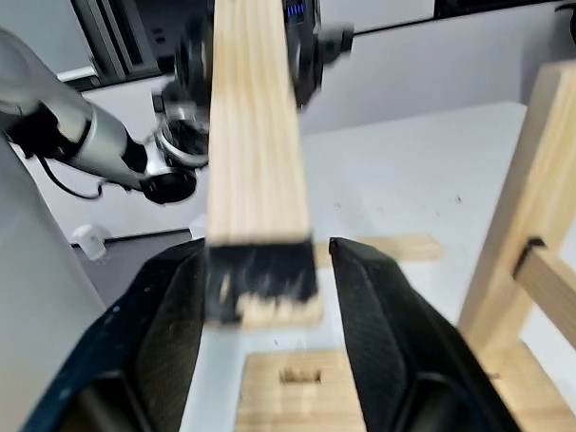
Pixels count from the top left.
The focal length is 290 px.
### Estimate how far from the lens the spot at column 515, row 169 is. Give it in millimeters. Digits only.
160

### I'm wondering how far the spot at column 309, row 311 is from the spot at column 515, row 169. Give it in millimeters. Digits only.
148

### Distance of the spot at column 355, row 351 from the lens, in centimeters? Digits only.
7.6

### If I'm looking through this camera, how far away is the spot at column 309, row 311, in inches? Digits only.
3.4

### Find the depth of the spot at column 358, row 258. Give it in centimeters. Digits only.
7.9

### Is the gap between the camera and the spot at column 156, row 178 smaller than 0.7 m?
yes

